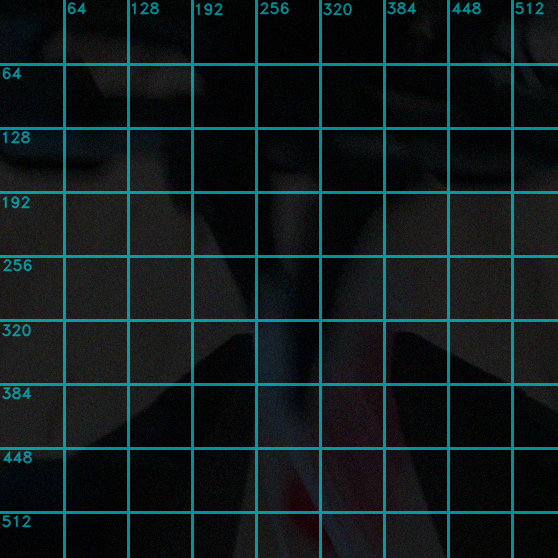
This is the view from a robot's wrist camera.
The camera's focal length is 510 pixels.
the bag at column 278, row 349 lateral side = left
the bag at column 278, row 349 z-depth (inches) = 6
